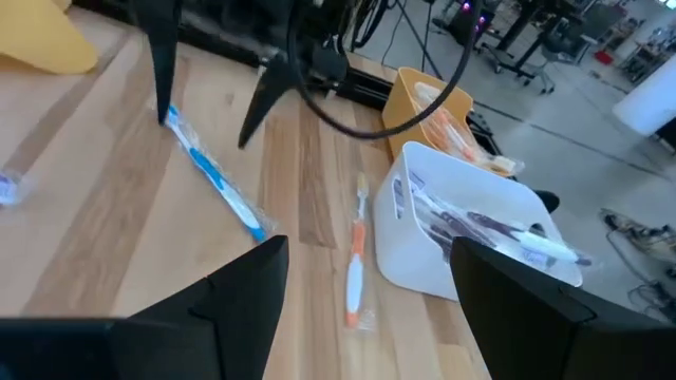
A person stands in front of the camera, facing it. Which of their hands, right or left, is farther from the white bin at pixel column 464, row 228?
right

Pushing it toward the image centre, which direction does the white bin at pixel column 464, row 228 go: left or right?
left

